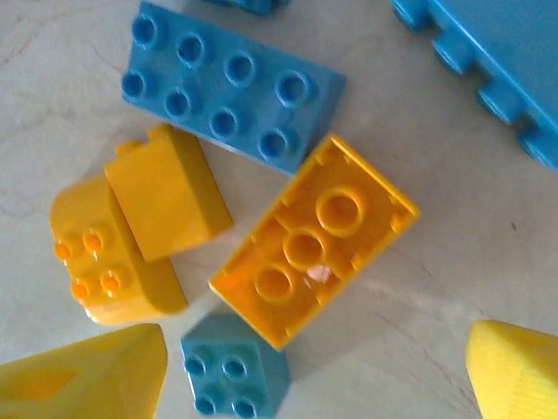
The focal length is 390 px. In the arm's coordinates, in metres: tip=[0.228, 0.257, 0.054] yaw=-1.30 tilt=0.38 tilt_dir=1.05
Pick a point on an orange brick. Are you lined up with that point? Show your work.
Orange brick: at (314, 255)
Spot straight below the gripper: (334, 301)
Offset right in the picture ≈ -0.007 m
Offset up in the picture ≈ 0.013 m
Picture right, in the arm's axes = (cos(yaw), sin(yaw)) = (cos(-1.30), sin(-1.30)) = (0.267, -0.964)
Picture up, in the arm's axes = (-sin(yaw), cos(yaw)) = (0.964, 0.267)
Move = offset right × picture right + offset up × picture up = -0.007 × (0.267, -0.964) + 0.013 × (0.964, 0.267) = (0.011, 0.010) m
New position = tip + move = (0.228, 0.257) + (0.011, 0.010) = (0.239, 0.267) m
Distance to move = √(0.011² + 0.010²) = 0.015 m
Lined up (within 0.02 m)? 0.015 < 0.02, so yes
